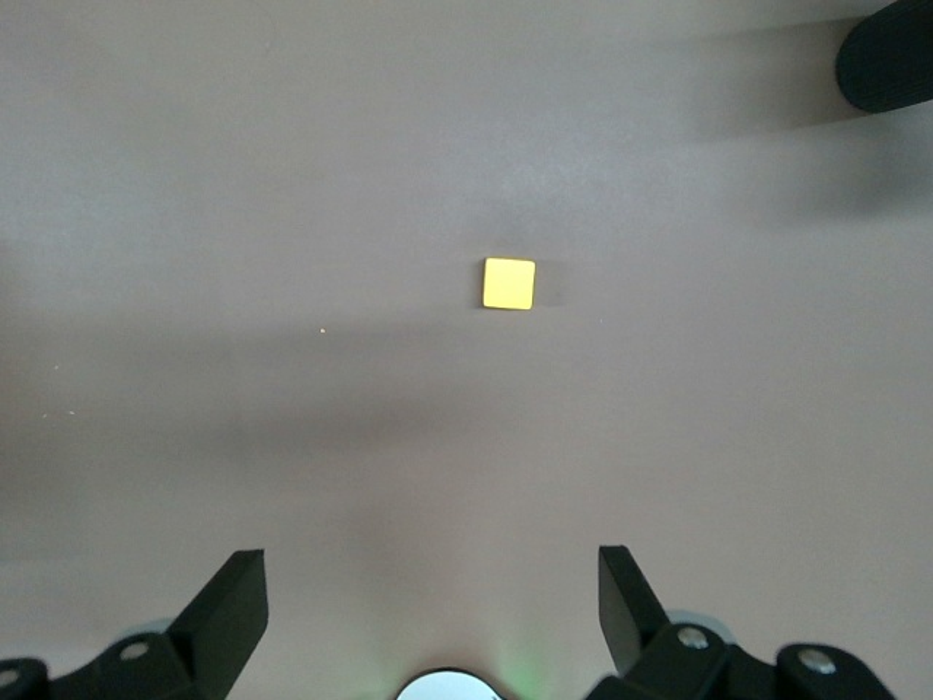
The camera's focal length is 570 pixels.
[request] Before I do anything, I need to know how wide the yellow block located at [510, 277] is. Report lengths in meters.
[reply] 0.050
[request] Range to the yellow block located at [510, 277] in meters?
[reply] 0.573
